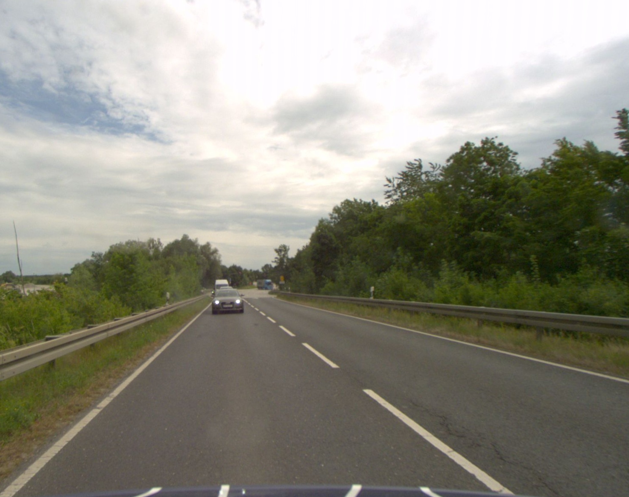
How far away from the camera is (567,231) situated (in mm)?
22565

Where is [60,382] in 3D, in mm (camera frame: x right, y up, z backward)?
(-3953, -2072, -5184)

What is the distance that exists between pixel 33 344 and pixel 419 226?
2800 centimetres

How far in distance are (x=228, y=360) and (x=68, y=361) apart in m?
3.56

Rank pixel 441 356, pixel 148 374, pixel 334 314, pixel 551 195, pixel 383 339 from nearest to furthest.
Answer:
pixel 148 374 → pixel 441 356 → pixel 383 339 → pixel 334 314 → pixel 551 195

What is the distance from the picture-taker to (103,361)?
22.9ft

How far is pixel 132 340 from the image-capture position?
947cm

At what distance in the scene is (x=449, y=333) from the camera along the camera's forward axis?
1155 cm

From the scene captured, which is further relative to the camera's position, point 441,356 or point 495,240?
point 495,240

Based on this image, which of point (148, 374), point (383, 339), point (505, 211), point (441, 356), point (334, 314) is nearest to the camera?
point (148, 374)

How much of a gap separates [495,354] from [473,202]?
62.4 feet

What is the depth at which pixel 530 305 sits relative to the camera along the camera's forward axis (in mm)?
12715

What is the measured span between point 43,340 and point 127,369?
3.24 m

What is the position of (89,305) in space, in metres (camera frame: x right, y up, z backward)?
(-8.38, -2.04, -12.91)

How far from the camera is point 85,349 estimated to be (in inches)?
242

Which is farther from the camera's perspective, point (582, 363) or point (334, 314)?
point (334, 314)

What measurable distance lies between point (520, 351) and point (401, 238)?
24112 mm

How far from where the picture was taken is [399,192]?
128 feet

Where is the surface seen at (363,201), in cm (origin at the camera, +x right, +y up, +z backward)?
(528, 563, -5187)

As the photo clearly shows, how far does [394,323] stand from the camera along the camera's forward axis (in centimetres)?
1498

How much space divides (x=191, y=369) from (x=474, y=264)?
2221 centimetres

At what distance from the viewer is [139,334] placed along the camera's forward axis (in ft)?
36.1

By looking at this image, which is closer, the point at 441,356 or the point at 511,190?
the point at 441,356
